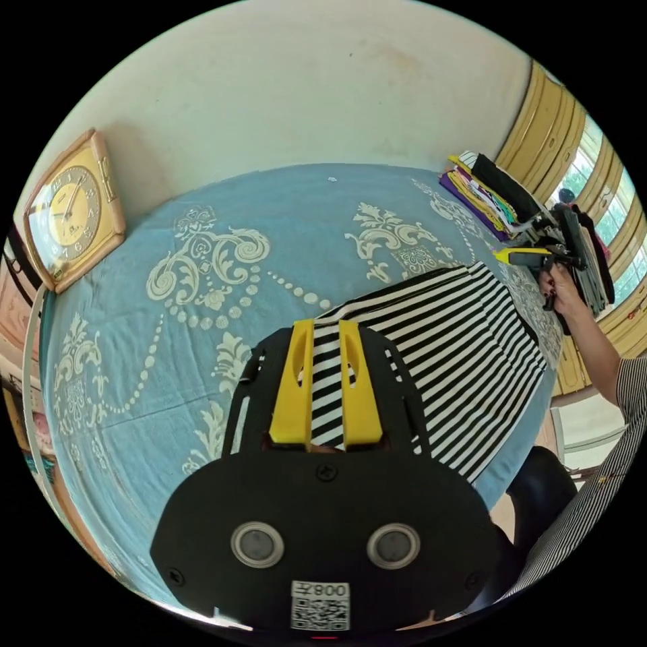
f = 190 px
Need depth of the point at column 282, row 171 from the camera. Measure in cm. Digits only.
46.2

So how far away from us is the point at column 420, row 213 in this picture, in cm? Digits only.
47.3

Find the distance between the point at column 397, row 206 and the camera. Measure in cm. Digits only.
46.5

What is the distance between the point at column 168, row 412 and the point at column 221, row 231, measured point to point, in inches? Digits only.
13.9

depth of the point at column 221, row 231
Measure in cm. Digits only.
33.6

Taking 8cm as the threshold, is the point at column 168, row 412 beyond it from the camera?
yes

